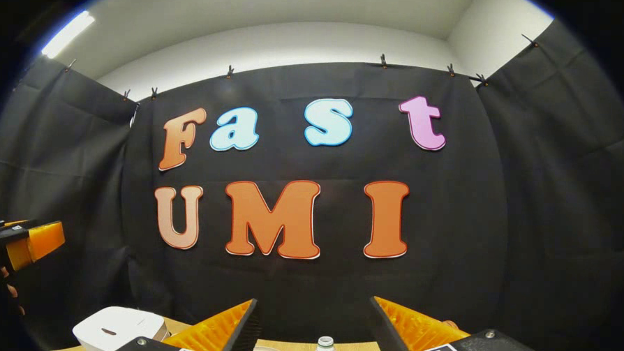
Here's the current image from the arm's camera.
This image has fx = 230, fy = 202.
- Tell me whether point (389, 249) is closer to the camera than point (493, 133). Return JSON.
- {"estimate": true}
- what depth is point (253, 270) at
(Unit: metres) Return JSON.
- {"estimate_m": 0.733}
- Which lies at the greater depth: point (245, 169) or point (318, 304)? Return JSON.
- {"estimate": "point (245, 169)"}
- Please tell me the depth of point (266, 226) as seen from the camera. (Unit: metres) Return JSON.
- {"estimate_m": 0.769}
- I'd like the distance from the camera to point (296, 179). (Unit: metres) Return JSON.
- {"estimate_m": 0.813}
